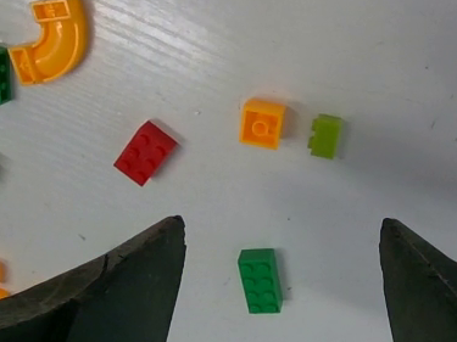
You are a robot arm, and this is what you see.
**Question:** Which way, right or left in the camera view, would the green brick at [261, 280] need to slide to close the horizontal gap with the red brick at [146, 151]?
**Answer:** Left

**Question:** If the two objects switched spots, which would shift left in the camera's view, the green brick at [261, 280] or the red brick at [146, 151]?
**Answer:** The green brick

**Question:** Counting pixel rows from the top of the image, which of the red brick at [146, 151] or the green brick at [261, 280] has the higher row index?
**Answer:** The green brick

